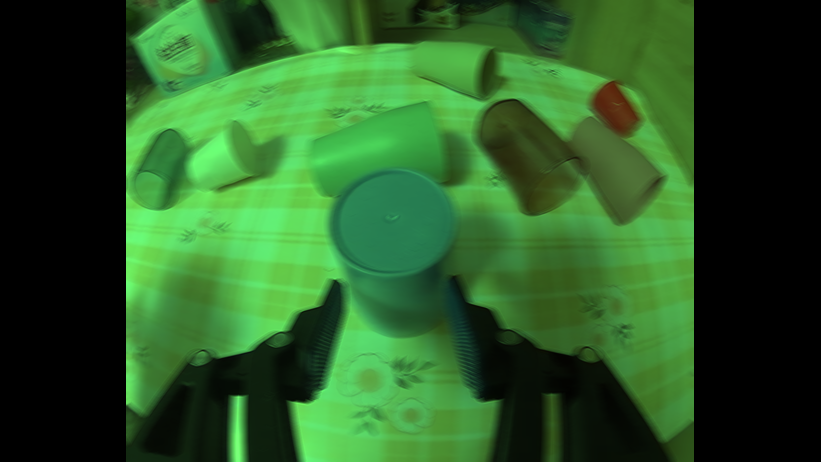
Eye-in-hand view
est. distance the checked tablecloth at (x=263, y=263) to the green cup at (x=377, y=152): 0.13 metres
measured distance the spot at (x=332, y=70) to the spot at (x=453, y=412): 0.45 metres
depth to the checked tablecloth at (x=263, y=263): 0.21 metres
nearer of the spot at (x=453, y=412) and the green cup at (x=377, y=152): the spot at (x=453, y=412)
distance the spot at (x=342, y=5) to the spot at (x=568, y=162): 0.42 metres
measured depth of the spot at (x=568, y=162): 0.20 metres
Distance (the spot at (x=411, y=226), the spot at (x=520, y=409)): 0.08 metres
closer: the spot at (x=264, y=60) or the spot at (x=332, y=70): the spot at (x=332, y=70)
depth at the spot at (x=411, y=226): 0.11 metres
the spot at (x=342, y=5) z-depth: 0.34 metres
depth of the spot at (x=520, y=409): 0.05 metres
